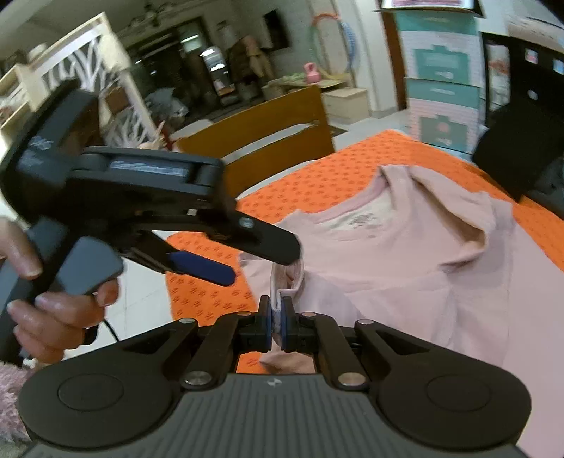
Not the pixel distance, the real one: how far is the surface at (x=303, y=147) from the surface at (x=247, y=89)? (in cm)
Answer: Best guess: 428 cm.
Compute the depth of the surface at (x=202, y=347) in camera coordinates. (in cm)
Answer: The camera is 7 cm from the surface at (x=202, y=347).
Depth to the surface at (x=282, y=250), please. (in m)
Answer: That's 0.14 m.
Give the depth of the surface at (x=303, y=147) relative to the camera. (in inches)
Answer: Estimated at 28 in.
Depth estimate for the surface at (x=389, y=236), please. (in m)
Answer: Depth: 0.32 m.
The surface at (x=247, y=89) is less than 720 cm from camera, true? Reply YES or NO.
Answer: YES
